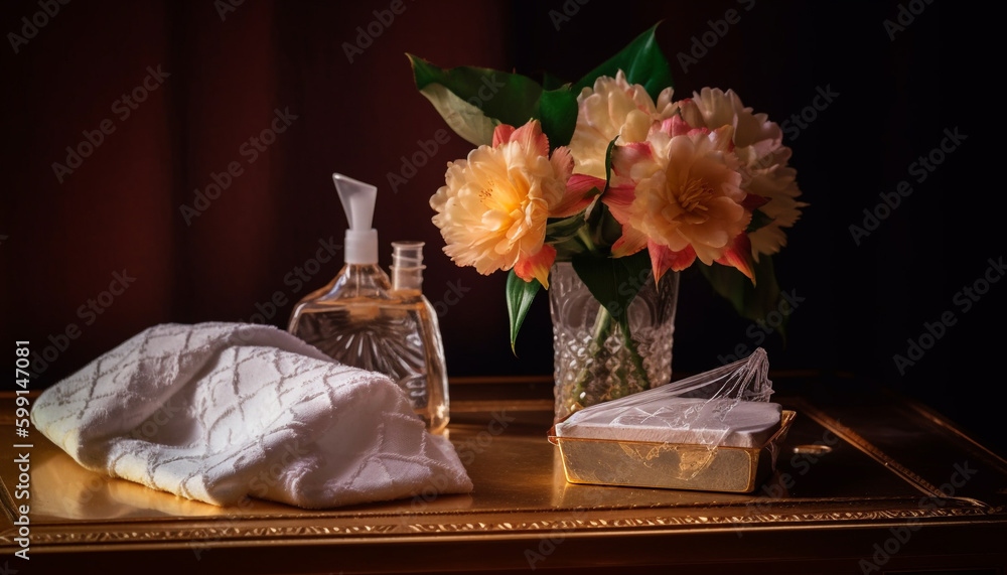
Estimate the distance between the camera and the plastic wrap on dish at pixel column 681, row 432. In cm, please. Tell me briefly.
Depth: 97.6 centimeters.

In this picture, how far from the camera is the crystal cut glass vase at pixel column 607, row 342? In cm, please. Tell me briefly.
Somewhere near 110.1 centimeters.

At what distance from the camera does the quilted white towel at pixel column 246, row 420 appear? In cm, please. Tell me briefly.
Roughly 103.3 centimeters.

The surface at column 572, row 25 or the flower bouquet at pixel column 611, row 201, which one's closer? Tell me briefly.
The flower bouquet at pixel column 611, row 201 is closest.

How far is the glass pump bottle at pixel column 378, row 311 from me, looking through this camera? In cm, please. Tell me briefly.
That's 116.1 centimeters.

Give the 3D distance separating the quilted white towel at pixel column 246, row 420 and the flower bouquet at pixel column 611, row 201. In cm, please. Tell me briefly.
Roughly 30.3 centimeters in a straight line.

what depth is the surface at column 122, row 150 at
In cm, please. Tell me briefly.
The depth is 125.5 centimeters.

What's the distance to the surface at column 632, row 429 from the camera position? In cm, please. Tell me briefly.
It's 98.6 centimeters away.

